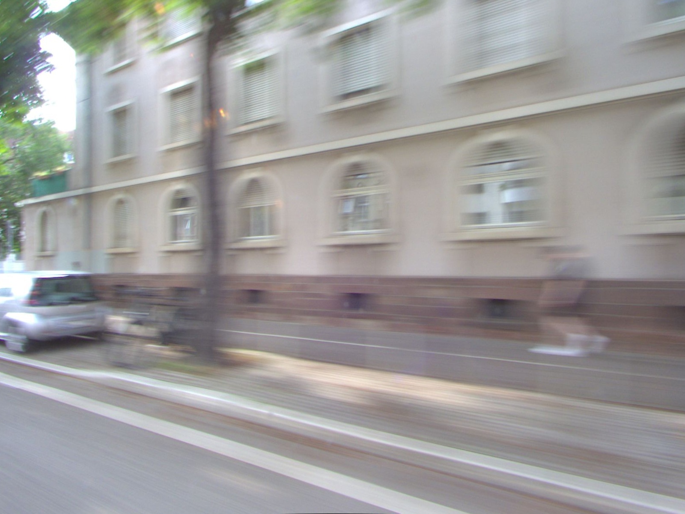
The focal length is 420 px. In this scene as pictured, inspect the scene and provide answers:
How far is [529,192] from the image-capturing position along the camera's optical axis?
8.20 meters

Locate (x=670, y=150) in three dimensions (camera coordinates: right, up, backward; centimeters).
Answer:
(518, 161, -681)

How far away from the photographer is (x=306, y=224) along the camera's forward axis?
1025cm

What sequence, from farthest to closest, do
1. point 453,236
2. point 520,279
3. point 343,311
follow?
point 343,311, point 453,236, point 520,279

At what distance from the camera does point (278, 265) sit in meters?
10.7

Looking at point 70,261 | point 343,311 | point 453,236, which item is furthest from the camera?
point 70,261

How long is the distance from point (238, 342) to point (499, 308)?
196 inches

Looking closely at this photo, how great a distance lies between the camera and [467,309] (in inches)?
322

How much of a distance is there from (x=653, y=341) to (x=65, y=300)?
10.3m

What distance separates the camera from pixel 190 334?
18.7 feet

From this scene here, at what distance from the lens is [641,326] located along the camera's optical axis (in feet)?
22.3

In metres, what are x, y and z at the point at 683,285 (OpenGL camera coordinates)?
(5.21, -0.42, -6.54)

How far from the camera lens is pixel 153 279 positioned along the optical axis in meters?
13.2

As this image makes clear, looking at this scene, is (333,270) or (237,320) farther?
(237,320)

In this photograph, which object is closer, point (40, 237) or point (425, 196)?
point (425, 196)

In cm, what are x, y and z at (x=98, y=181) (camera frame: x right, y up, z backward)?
(-879, 262, -1500)

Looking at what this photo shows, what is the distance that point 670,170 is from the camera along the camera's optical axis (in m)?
6.83

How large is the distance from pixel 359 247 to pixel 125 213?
934 centimetres

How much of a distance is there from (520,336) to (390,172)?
4.09 m

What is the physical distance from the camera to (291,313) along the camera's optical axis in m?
10.3

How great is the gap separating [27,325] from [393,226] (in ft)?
23.6

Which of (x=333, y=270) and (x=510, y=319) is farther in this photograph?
(x=333, y=270)

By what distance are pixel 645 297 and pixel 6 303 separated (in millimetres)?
11248
